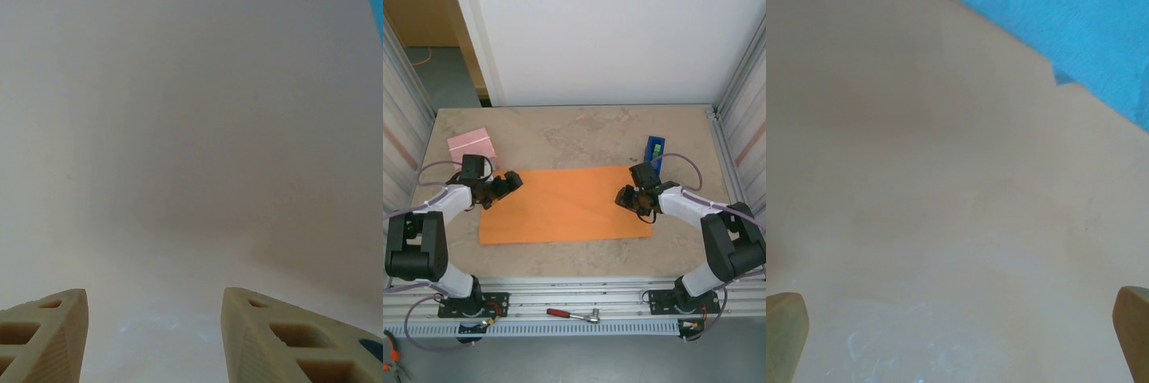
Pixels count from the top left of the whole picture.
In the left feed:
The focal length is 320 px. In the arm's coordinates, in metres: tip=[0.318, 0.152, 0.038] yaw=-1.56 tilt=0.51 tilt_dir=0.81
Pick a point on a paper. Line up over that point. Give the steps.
Paper: pixel (156, 160)
Spot straight below the gripper: (183, 271)
Offset right in the picture ~ -0.011 m
Offset up in the picture ~ 0.041 m
Picture right, in the arm's axes = (cos(yaw), sin(yaw)) = (cos(-1.56), sin(-1.56)) = (0.011, -1.000)
Picture up, in the arm's axes = (-sin(yaw), cos(yaw)) = (1.000, 0.011)
Move = offset right * picture right + offset up * picture up = -0.011 * (0.011, -1.000) + 0.041 * (1.000, 0.011) = (0.041, 0.011) m
New position = tip + move = (0.318, 0.152) + (0.041, 0.011) = (0.359, 0.163) m
Distance to move = sqrt(0.041**2 + 0.011**2) = 0.042 m
Already lined up (within 0.02 m)? 0.042 >= 0.02, so no
